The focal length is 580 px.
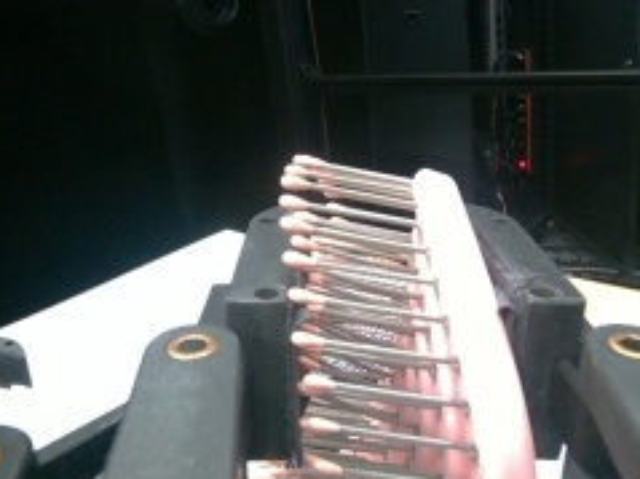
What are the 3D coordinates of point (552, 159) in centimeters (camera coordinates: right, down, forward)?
(76.7, -26.6, 189.1)

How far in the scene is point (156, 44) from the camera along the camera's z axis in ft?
4.375

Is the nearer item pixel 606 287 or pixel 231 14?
pixel 606 287

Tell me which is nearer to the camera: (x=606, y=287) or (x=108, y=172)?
(x=606, y=287)

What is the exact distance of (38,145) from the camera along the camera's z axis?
3.951 feet

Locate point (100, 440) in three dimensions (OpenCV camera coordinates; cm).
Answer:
(-2.6, 2.4, 7.1)

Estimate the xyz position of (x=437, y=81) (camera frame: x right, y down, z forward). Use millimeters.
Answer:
(254, -341, 1234)

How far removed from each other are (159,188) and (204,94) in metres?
0.262

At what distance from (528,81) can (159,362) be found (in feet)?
3.740

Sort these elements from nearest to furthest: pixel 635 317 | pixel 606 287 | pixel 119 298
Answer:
pixel 635 317 → pixel 606 287 → pixel 119 298

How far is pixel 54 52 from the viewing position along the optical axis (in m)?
1.183

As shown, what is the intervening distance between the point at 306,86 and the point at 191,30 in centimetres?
31.5

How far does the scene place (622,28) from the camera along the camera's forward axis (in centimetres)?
143.4

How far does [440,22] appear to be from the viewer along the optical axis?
1.498 metres

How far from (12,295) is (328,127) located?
0.875 metres

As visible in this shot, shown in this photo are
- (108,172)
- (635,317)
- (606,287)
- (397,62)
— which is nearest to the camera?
(635,317)

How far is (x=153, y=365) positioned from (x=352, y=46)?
4.815 feet

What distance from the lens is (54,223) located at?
1265 mm

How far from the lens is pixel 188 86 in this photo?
4.642 feet

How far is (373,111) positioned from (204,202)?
1.810ft

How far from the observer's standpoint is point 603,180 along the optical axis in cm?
164.3

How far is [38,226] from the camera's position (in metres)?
1.242

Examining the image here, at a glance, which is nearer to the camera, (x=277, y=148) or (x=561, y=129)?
(x=277, y=148)
